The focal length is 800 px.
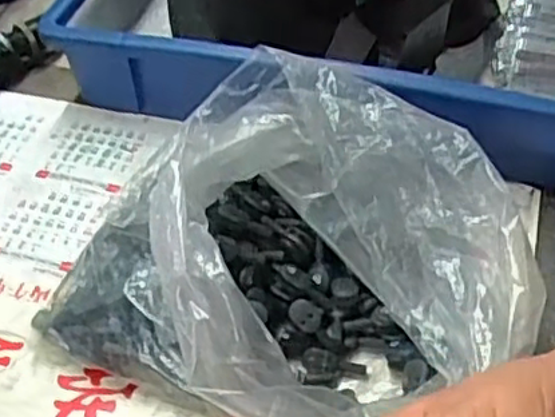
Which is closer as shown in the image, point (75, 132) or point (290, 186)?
point (290, 186)

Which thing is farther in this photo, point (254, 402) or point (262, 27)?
point (262, 27)

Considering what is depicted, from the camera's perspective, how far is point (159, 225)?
386mm

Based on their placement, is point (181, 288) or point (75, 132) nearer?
point (181, 288)

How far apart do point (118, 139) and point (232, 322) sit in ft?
0.798

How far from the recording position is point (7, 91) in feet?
1.974

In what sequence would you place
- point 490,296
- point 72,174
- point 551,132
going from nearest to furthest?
point 490,296 < point 551,132 < point 72,174

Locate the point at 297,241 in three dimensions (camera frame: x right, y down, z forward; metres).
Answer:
(0.011, 0.019, 0.451)

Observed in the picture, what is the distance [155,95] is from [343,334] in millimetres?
226

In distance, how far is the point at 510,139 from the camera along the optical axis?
48.7cm

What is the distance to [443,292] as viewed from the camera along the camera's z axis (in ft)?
1.425

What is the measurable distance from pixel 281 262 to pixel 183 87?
0.158 meters

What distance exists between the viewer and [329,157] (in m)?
0.443

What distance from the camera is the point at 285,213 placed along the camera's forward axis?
1.544ft

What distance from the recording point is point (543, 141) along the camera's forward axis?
18.97 inches

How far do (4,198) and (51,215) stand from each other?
3.9cm

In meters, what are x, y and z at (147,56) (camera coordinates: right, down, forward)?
(-0.086, -0.100, 0.529)

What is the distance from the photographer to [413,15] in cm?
62.2

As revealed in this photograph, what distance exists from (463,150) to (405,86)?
2.70 inches

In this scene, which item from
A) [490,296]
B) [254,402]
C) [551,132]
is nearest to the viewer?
[254,402]

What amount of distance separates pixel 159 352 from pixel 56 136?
0.740 feet

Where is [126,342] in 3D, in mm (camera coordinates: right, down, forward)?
(-80, 72, 423)

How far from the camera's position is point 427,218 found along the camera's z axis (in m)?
0.438
